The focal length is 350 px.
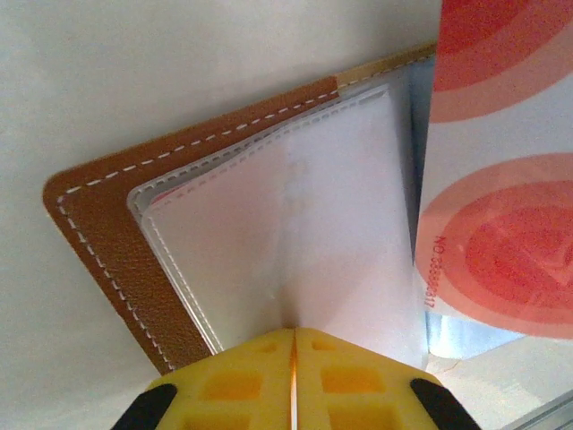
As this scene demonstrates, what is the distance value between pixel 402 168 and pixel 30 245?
0.264 ft

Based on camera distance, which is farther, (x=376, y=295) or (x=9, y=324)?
(x=376, y=295)

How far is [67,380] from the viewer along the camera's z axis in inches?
3.19

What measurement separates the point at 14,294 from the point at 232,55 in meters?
0.063

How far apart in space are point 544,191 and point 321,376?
54 millimetres

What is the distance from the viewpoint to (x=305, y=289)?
0.087 metres

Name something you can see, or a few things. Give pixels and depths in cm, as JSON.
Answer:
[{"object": "red card", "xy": [501, 179], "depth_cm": 6.7}]

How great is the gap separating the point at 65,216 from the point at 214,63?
40 millimetres

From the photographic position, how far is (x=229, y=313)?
0.083m

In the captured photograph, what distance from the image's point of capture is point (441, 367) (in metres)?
0.138

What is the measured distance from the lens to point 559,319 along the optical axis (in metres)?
0.078

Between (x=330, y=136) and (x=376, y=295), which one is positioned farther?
(x=376, y=295)

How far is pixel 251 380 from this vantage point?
70 mm

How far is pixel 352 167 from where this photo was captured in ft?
0.258

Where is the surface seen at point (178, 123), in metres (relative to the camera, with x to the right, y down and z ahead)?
(-0.021, -0.017, 0.067)

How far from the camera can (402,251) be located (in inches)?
3.75

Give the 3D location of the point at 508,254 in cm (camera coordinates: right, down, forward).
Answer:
(4.8, 0.9, 7.5)
